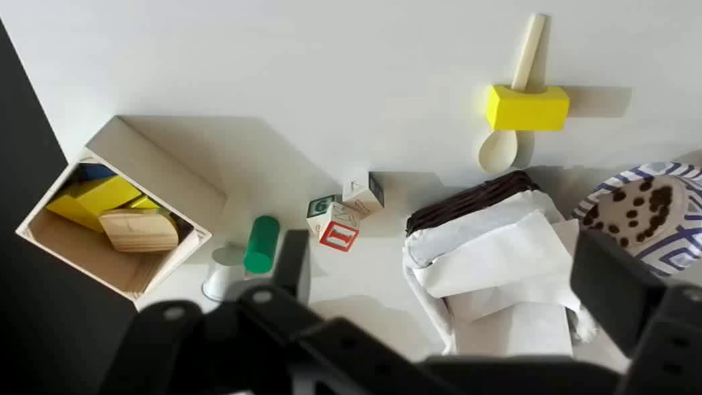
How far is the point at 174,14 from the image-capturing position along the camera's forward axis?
1.336 ft

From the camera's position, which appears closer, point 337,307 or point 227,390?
point 227,390

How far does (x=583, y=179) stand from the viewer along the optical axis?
0.48 meters

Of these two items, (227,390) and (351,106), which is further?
(351,106)

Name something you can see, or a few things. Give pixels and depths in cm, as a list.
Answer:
- green cylinder [261,244]: 50.0 cm
- wooden box [159,179]: 46.1 cm
- pale wooden spoon [528,52]: 41.5 cm
- yellow block [528,108]: 42.0 cm

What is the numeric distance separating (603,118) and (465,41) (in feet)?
0.49

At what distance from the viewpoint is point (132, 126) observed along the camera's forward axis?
1.529ft

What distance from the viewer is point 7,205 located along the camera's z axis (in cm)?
94.4

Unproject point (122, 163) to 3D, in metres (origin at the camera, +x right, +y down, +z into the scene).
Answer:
(-0.204, -0.031, 0.436)

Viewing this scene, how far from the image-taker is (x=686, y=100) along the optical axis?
1.441ft

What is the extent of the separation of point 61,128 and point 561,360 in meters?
0.50

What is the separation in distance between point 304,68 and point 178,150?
152 millimetres

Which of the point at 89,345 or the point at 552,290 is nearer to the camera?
the point at 552,290

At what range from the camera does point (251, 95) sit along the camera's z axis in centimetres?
44.5

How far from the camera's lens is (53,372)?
1.15 metres

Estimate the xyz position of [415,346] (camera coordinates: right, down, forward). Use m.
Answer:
(0.083, 0.192, 0.630)

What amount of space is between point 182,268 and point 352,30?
1.085ft

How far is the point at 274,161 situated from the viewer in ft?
1.58
